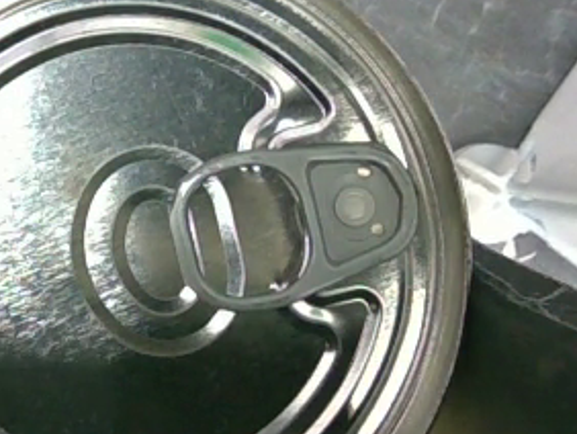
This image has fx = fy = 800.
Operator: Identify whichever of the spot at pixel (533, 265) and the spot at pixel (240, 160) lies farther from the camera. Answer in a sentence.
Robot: Of the two, the spot at pixel (533, 265) and the spot at pixel (240, 160), the farther is the spot at pixel (533, 265).
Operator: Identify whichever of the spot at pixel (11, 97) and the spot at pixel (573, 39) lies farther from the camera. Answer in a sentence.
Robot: Of the two, the spot at pixel (11, 97) and the spot at pixel (573, 39), the farther is the spot at pixel (573, 39).
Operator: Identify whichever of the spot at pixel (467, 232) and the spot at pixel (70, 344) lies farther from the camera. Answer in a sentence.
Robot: Of the two, the spot at pixel (467, 232) and the spot at pixel (70, 344), the farther is the spot at pixel (467, 232).
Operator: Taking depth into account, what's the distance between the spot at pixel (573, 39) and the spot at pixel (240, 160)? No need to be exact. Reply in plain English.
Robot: Straight-line distance, the spot at pixel (573, 39) to the spot at pixel (240, 160): 10 inches.
